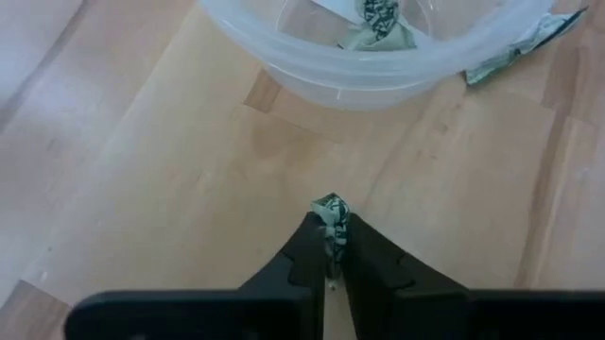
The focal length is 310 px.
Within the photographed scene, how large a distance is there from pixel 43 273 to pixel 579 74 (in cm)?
24.5

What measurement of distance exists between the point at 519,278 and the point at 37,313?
0.624 ft

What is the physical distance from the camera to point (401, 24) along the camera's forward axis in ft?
0.428

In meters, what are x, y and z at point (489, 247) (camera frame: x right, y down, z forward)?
(0.071, 0.029, 0.118)

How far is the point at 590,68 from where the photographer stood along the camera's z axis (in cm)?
13.3

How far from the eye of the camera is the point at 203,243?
124mm

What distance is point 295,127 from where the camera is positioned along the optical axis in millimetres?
134

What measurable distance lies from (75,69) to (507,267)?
0.212 meters

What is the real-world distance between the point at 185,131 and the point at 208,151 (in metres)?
0.015

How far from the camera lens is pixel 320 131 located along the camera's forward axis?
133 millimetres

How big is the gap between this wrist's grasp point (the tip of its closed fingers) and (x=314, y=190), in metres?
0.022

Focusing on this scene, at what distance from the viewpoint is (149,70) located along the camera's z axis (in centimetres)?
14.6

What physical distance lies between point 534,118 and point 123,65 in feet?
0.621

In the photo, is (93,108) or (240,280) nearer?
(240,280)

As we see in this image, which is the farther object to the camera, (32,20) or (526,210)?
(32,20)

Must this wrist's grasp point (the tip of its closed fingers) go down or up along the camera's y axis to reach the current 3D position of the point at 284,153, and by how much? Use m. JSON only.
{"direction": "up", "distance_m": 0.027}

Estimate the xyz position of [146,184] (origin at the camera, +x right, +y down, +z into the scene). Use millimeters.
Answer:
(-69, 5, 132)

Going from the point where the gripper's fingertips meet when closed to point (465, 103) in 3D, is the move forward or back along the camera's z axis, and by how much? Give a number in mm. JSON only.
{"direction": "forward", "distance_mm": 23}

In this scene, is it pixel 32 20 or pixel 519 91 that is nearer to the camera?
pixel 519 91

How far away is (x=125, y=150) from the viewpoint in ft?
0.448

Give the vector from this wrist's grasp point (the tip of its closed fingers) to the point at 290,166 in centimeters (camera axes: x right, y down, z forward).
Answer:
(-1.6, -2.2, 2.0)

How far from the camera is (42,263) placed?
127 mm

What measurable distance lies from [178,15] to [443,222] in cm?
15.8

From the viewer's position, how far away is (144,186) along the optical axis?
132 mm

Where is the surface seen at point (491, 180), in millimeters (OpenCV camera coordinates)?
(76, 3, 124)
